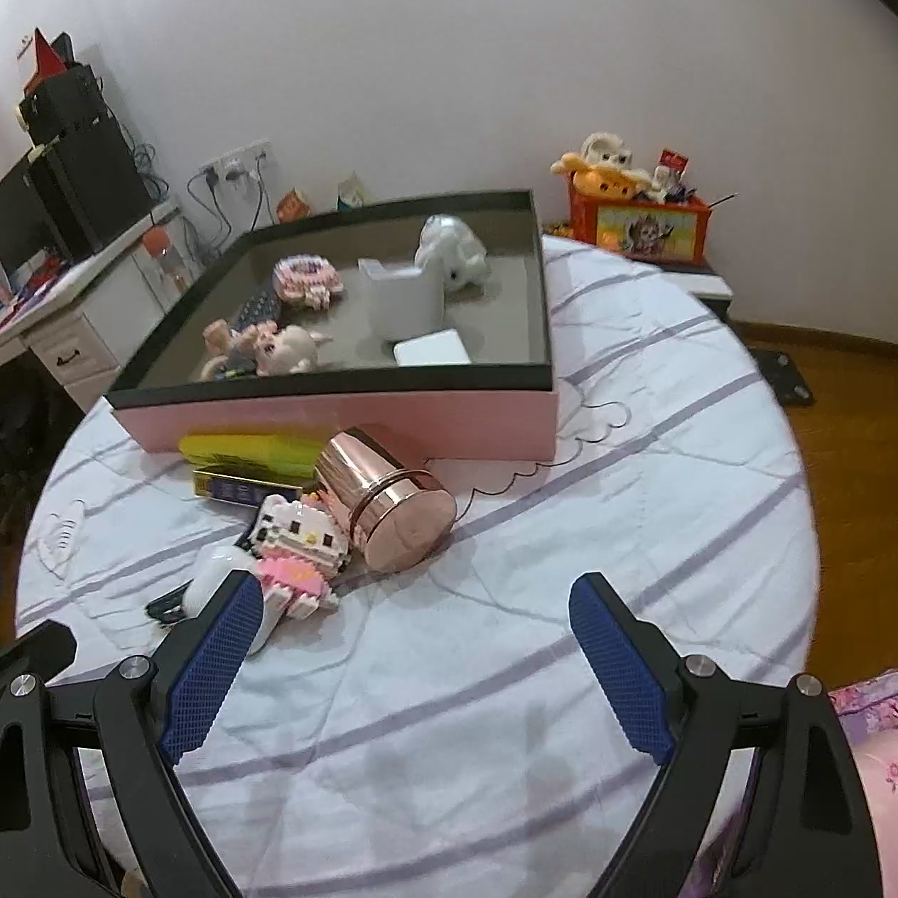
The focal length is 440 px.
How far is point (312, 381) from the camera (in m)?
0.200
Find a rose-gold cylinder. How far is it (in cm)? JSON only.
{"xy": [395, 511], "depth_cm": 16.8}
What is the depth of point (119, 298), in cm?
89.8
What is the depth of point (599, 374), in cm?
23.7
